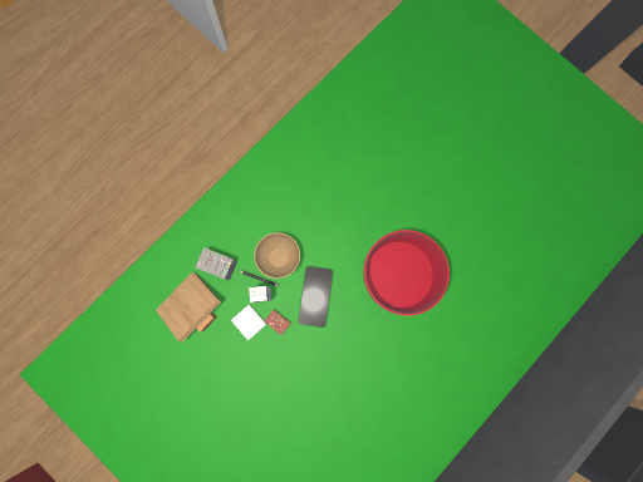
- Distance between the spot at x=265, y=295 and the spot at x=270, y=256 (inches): 6.5 in
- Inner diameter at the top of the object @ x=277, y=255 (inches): 4.4 in
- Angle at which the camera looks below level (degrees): 82°
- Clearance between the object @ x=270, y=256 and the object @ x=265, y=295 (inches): 1.0 in
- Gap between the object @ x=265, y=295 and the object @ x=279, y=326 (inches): 0.9 in
